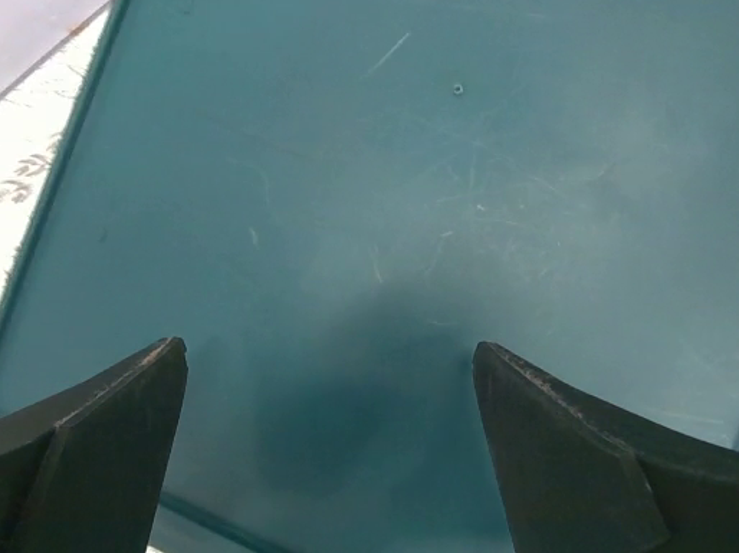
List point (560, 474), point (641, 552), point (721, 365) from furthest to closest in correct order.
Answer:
point (721, 365), point (560, 474), point (641, 552)

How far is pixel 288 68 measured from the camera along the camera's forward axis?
175mm

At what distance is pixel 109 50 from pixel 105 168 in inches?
1.56

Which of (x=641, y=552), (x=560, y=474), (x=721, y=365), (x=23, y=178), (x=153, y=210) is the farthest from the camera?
(x=23, y=178)

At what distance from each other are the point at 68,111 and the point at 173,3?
22.3 centimetres

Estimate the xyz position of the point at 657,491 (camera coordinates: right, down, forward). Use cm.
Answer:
(3.4, 2.5, 6.8)

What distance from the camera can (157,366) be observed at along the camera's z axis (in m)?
0.124

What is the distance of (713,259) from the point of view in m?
0.158

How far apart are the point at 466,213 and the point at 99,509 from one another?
0.393 ft

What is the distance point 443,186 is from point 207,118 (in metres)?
0.078

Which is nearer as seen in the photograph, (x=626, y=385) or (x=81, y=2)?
(x=626, y=385)

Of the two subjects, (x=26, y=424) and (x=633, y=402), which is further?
(x=633, y=402)

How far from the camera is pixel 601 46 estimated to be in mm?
165

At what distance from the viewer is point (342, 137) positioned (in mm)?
172

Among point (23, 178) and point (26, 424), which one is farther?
point (23, 178)

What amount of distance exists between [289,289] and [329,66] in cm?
7.0

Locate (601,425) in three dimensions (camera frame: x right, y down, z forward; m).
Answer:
(0.036, 0.023, 0.090)

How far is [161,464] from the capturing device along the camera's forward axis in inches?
4.99

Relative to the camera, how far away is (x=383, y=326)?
0.547 ft

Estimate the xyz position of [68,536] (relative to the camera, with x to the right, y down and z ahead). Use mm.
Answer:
(-46, 40, 82)

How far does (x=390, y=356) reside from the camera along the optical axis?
166 mm

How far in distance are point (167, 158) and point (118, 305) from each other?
50mm

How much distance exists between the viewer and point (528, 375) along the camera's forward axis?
0.116 meters
